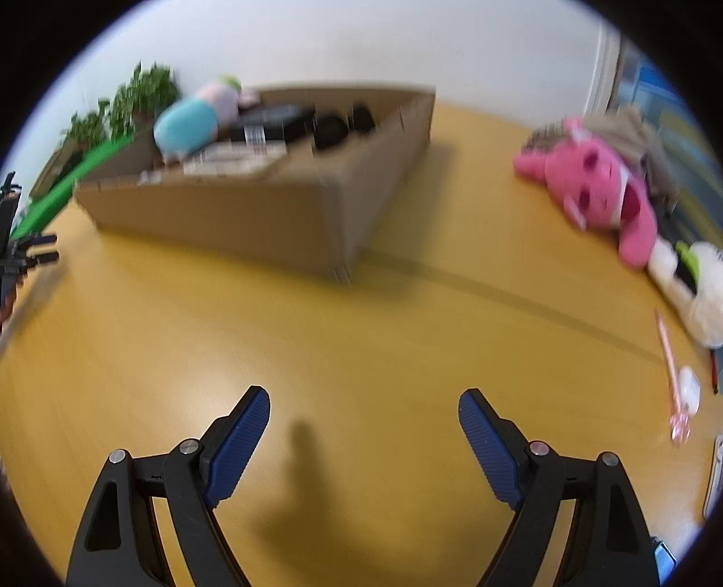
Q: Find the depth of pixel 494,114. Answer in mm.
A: 629 millimetres
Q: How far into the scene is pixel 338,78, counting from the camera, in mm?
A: 686 millimetres
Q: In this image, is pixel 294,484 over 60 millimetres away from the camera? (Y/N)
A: Y
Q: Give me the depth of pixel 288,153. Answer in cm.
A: 31.4 centimetres
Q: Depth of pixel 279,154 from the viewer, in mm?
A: 313 millimetres
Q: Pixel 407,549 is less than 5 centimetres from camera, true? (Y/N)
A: N
